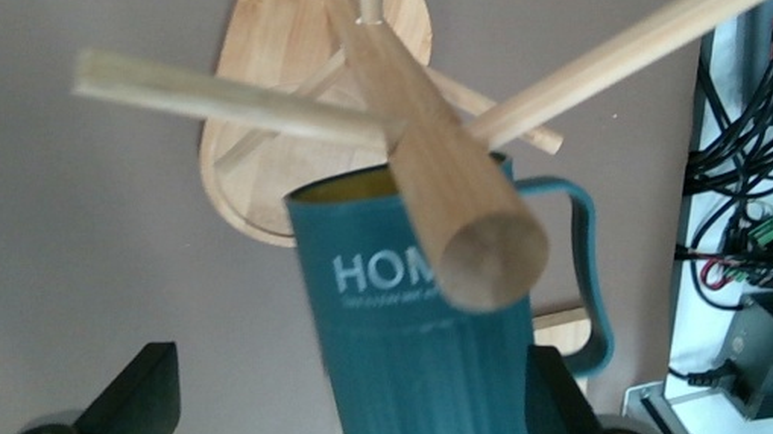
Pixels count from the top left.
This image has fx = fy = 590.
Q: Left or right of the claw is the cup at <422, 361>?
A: right
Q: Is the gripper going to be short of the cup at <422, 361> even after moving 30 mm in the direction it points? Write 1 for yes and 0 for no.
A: 0
